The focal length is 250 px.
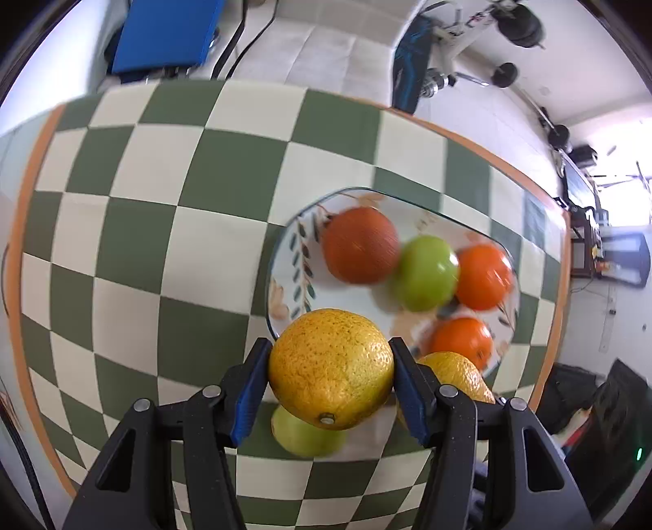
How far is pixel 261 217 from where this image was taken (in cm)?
19.2

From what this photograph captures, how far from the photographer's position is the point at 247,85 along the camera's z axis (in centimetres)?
18.0

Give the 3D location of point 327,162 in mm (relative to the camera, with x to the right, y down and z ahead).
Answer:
(-1, -99, 203)

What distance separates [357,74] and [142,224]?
0.652 metres

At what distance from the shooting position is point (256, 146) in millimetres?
187

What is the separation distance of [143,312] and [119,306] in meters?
0.028

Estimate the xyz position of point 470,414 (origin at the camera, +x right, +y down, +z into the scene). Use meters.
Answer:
(0.045, 0.044, 0.061)

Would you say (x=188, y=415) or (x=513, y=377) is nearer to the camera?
(x=188, y=415)

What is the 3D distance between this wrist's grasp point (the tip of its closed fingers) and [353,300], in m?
0.079

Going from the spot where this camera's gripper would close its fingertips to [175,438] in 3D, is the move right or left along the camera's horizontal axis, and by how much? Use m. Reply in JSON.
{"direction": "left", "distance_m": 0.053}

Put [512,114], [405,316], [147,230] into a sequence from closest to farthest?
[147,230] → [405,316] → [512,114]

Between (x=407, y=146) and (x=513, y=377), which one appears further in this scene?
(x=513, y=377)

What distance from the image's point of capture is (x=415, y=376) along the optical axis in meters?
0.085

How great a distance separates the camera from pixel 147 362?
17.1 cm

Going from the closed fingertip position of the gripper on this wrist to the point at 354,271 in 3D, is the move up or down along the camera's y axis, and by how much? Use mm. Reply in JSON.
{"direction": "up", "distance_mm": 38}

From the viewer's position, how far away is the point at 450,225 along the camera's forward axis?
20.6cm

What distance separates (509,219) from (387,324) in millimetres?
226

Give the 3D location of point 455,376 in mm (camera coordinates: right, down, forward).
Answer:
(79, 62, 131)

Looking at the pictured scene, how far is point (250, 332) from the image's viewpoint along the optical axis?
0.635 feet

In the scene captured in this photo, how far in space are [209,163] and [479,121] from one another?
65.73 inches

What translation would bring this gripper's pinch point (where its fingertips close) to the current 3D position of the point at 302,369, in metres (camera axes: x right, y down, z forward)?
(-0.010, 0.000, -0.042)

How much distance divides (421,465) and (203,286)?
34.0 cm

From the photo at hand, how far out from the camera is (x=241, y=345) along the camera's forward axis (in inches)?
7.57

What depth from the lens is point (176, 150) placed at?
170 millimetres

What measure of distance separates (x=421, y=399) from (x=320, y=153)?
200 millimetres

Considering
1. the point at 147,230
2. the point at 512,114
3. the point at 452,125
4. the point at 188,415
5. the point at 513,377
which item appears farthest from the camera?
the point at 512,114

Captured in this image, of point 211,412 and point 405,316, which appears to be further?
point 405,316
